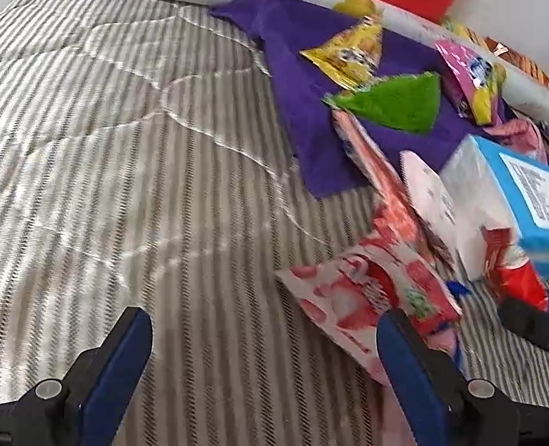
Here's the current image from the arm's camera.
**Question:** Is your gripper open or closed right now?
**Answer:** My gripper is open, with its fingers spread apart.

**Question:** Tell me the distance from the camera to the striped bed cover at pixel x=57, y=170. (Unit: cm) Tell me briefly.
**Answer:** I'd say 17.7 cm.

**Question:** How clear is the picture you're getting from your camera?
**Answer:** It's a bit soft and grainy, but bright enough to make out the main objects.

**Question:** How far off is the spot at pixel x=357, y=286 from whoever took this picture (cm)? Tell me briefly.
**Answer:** I'd say 17.5 cm.

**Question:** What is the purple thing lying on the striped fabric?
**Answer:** It looks like a piece of purple cloth.

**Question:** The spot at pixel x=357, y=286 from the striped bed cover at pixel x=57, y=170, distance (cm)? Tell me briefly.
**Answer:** They're about 16.6 cm apart.

